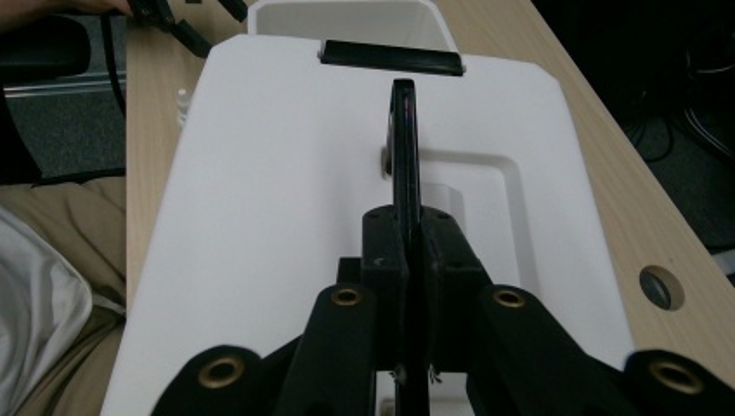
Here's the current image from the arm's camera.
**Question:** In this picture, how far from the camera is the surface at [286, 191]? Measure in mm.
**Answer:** 136 mm

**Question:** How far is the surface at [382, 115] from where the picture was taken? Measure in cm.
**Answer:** 16.3 cm

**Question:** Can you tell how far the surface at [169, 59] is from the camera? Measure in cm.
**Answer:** 46.3 cm

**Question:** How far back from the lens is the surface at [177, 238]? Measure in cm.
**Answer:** 11.5 cm

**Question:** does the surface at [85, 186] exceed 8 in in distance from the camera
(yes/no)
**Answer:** yes

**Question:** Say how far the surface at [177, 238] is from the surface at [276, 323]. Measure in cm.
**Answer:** 4.1 cm

